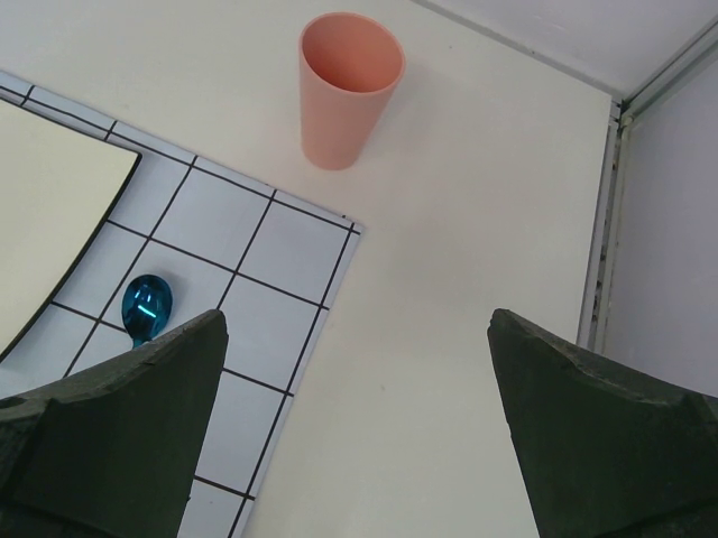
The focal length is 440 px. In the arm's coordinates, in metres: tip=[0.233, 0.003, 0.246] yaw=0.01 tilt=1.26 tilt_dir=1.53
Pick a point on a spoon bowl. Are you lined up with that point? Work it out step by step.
Spoon bowl: pixel (146, 308)
Spot straight below the gripper: (308, 387)
Offset right in the image ≈ -0.133 m
Offset up in the image ≈ 0.055 m
Image right, in the arm's axes = (cos(yaw), sin(yaw)) = (cos(0.01), sin(0.01)) = (1.000, 0.010)
Image up, in the arm's axes = (-sin(yaw), cos(yaw)) = (-0.010, 1.000)
Move = offset right × image right + offset up × image up = -0.133 × (1.000, 0.010) + 0.055 × (-0.010, 1.000) = (-0.134, 0.054) m
Goal = tip + move = (0.233, 0.003) + (-0.134, 0.054) = (0.099, 0.057) m
Distance to move = √((-0.134)² + 0.054²) = 0.144 m
Lined up (within 0.02 m)? 0.144 ≥ 0.02, so no
